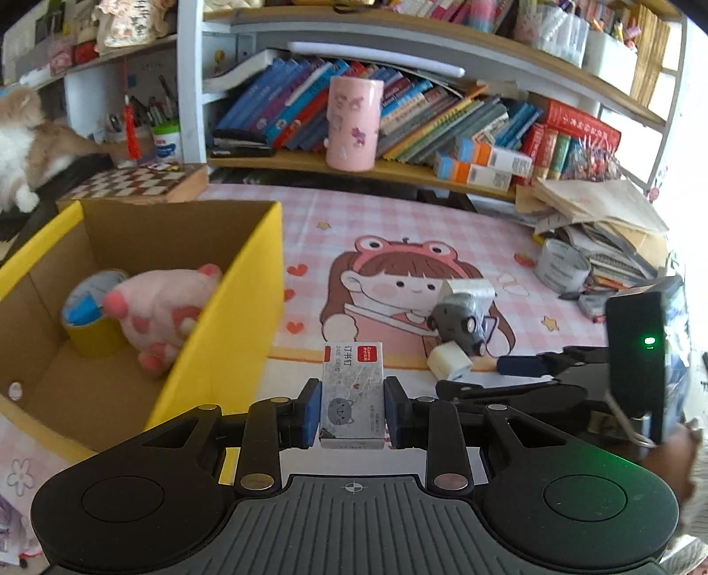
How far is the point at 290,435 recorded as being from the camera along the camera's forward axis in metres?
0.095

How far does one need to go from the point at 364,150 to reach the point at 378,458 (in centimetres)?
46.4

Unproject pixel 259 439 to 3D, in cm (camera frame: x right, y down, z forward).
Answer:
(-2.4, 3.4, 7.5)

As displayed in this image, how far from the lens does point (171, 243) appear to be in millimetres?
265

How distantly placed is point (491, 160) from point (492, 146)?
1.20 inches

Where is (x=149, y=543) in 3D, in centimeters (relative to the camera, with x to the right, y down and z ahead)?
(-3.6, 4.1, 3.7)

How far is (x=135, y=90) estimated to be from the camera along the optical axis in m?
0.631

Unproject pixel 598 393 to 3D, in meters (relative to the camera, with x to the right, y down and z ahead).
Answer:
(0.141, 0.052, 0.149)

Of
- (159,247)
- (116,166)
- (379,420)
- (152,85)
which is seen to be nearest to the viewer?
(379,420)

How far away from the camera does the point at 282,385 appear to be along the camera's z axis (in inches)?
10.17

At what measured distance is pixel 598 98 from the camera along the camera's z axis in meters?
0.470

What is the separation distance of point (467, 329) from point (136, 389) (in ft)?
0.924

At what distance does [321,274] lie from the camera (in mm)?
372

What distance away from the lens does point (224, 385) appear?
0.175 m

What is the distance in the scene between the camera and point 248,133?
0.544 meters

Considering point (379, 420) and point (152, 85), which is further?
point (152, 85)

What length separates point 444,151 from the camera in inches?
22.24

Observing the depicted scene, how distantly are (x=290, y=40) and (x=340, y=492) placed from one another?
2.683 ft

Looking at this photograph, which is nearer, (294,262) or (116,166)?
(294,262)

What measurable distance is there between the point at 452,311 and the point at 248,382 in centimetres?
17.0

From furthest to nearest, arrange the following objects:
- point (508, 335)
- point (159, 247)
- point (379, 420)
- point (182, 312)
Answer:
1. point (508, 335)
2. point (159, 247)
3. point (182, 312)
4. point (379, 420)

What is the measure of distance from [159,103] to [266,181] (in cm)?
41.5

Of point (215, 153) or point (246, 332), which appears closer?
point (246, 332)
